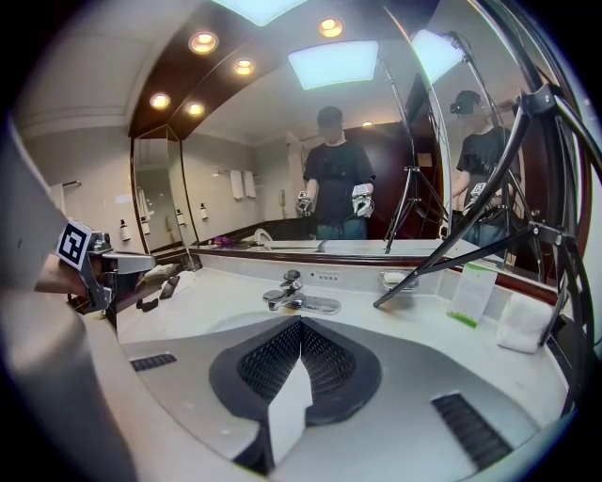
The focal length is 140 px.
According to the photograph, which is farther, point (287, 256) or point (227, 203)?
point (227, 203)

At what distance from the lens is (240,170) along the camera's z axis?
158.3cm

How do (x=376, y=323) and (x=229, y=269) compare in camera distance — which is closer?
(x=376, y=323)

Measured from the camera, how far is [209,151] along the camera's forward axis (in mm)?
1199

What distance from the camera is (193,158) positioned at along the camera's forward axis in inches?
41.69

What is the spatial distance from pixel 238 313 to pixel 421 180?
2.858 feet

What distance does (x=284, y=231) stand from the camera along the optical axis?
2054mm

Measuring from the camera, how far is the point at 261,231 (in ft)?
5.76

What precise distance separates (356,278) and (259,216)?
1.82m

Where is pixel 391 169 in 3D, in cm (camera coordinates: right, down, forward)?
(91.9, -79.2, 122.9)

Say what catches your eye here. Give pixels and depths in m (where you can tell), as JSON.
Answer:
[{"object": "faucet", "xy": [290, 294], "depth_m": 0.381}, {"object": "green card", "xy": [472, 292]}]

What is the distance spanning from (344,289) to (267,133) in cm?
208.0

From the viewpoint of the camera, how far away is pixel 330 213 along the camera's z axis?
1.02 metres

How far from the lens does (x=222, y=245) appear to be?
1.32 metres

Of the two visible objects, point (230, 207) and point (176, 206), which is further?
point (230, 207)

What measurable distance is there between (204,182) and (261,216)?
91.0 cm

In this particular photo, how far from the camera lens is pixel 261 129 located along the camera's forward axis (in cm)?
145.2

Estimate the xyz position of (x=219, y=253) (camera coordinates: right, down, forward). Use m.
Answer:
(-0.443, 0.043, 0.676)
